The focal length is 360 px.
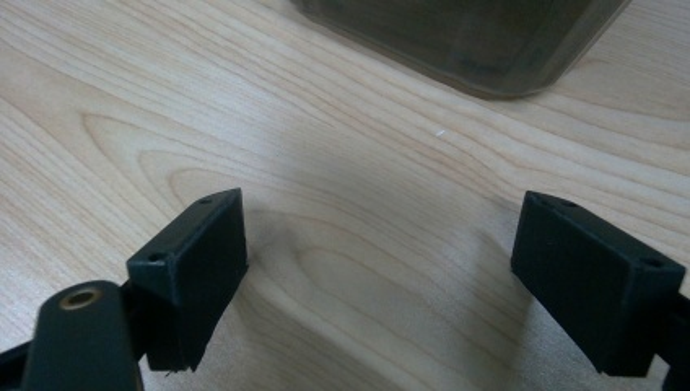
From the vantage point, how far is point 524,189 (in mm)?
113

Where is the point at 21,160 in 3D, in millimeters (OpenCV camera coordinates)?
(-110, -12, 120)

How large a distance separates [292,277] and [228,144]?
5.3 cm

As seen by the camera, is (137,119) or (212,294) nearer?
(212,294)

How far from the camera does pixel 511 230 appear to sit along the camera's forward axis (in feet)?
0.35

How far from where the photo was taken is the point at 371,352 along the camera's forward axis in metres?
0.09

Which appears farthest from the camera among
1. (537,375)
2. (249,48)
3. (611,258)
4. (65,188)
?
(249,48)

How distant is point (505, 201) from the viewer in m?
0.11

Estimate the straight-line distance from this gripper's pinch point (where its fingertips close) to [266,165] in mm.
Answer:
39

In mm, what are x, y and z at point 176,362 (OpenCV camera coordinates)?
(-31, 30, 64)

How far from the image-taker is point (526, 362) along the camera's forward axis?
0.293 ft

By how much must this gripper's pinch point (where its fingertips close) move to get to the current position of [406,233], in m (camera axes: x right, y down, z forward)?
(0.010, 0.005, -0.006)

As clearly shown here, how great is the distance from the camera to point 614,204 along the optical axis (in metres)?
0.11

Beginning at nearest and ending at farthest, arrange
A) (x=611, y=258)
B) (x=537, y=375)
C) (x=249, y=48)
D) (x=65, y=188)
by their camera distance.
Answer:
(x=611, y=258) → (x=537, y=375) → (x=65, y=188) → (x=249, y=48)

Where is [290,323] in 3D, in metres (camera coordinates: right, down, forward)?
(-0.014, 0.034, 0.094)

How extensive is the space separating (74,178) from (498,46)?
0.15 m

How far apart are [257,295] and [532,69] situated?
0.393ft

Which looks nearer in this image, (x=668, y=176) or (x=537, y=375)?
(x=537, y=375)

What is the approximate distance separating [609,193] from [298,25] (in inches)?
5.23

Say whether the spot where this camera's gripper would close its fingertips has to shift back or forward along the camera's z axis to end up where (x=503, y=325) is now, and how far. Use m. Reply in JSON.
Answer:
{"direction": "back", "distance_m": 0.019}

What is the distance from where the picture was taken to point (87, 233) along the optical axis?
0.350 feet

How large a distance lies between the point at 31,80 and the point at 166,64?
51 millimetres

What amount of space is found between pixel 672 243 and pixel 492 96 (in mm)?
72

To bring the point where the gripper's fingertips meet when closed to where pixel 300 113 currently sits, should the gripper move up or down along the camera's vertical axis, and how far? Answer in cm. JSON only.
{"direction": "up", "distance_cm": 3.6}

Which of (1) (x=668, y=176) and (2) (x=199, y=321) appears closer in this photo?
(2) (x=199, y=321)

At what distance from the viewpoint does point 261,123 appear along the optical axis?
12.6cm

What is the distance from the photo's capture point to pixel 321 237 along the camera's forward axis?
0.11 m
